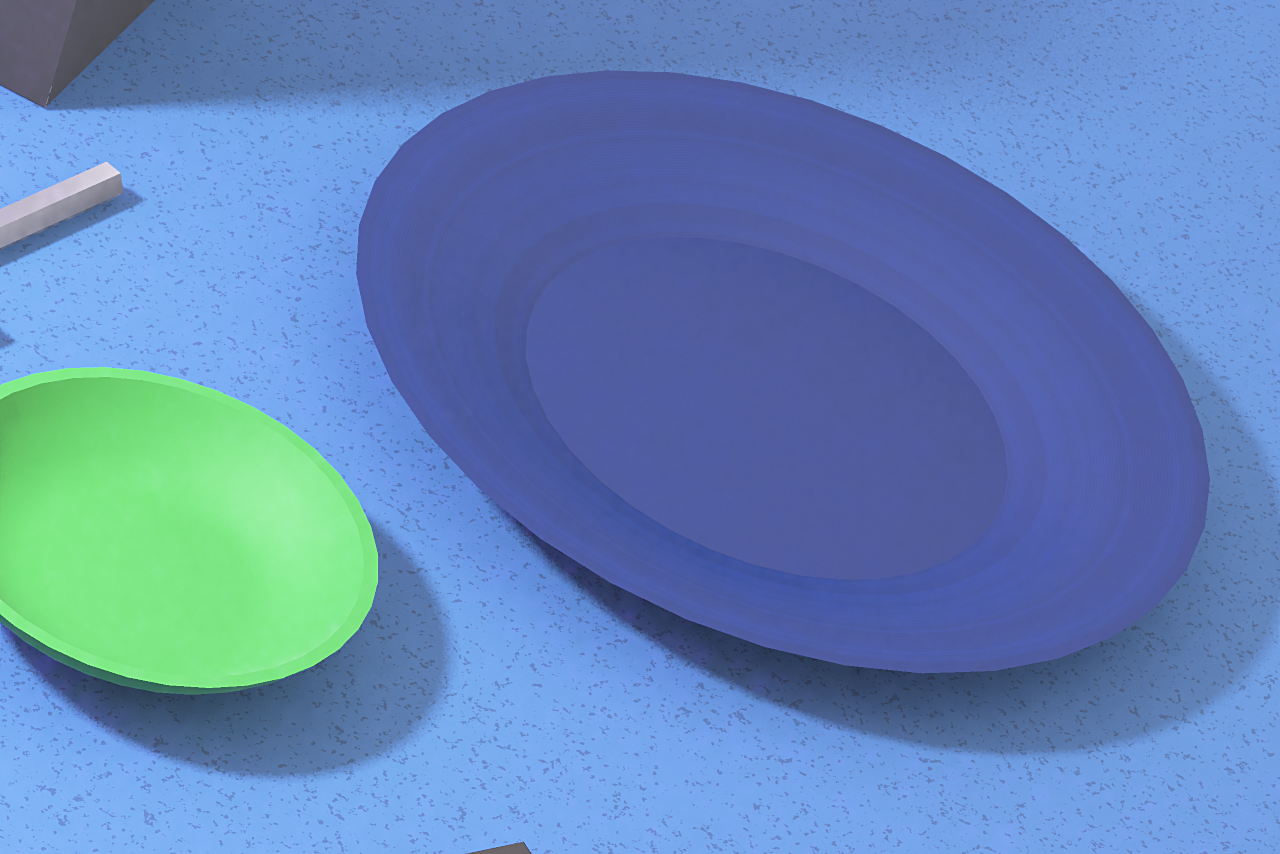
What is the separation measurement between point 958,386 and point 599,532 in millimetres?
126

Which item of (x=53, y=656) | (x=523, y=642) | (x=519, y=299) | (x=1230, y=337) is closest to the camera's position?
(x=53, y=656)

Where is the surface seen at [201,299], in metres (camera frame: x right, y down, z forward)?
(-0.094, -0.027, 1.052)

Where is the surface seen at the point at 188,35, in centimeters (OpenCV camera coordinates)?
(-10.3, -9.0, 112.3)

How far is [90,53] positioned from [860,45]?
0.21 m

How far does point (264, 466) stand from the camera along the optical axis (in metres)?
1.00

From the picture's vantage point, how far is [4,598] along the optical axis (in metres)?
0.95

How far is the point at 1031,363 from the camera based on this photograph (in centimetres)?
111.2

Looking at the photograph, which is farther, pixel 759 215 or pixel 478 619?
pixel 759 215

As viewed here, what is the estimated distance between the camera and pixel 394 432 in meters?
1.04

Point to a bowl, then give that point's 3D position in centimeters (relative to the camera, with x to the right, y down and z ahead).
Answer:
(172, 534), at (-9.4, 2.2, 98.7)

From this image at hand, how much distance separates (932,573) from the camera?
1.05 metres

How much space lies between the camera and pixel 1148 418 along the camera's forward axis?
1.10 meters

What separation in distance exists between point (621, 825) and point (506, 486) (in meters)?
0.08

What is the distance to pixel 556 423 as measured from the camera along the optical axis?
1.05 metres

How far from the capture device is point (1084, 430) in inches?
43.16

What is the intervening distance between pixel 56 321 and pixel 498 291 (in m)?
0.10

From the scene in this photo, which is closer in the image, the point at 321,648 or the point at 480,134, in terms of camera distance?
the point at 321,648
